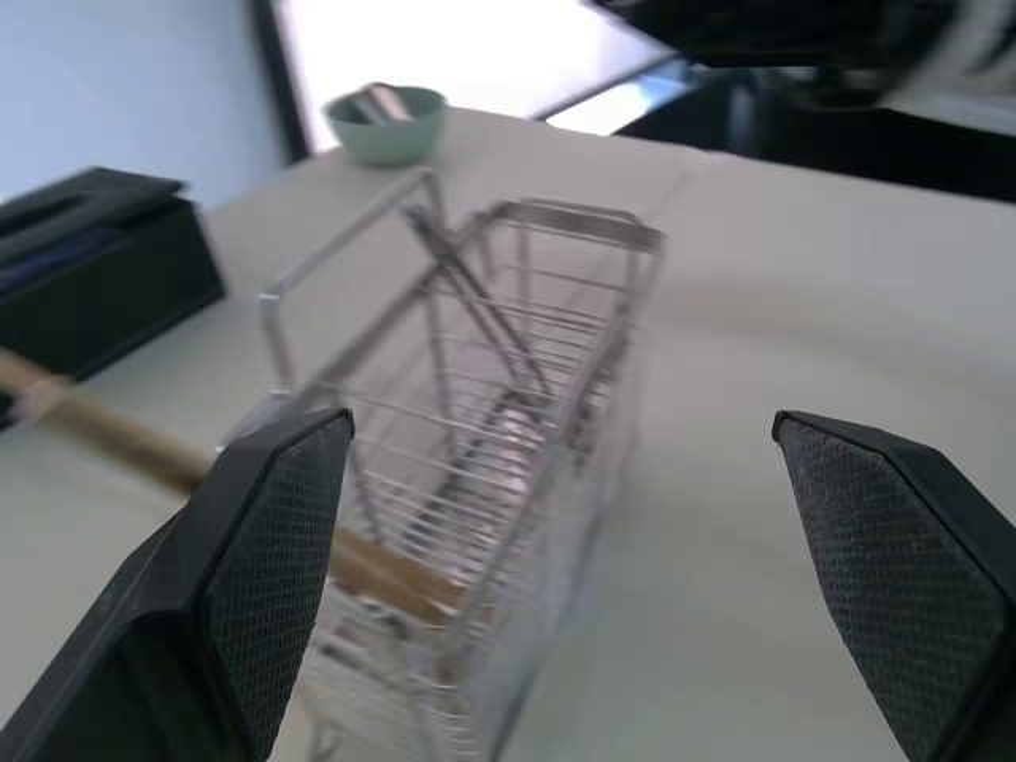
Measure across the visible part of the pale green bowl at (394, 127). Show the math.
True size ≈ 11.9 cm
Opposite edges: (332, 127), (442, 127)
Size in the image = 442 - 332 = 110 px
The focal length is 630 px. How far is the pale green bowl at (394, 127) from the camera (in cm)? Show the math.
Depth = focal length · true size / size in the image = 630 · 11.9 / 110 = 68.2 cm
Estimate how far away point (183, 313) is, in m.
0.504
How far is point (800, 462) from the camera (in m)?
0.096
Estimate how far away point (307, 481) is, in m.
0.082
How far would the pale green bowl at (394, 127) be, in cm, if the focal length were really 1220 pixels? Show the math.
Depth = focal length · true size / size in the image = 1220 · 11.9 / 110 = 132.0 cm
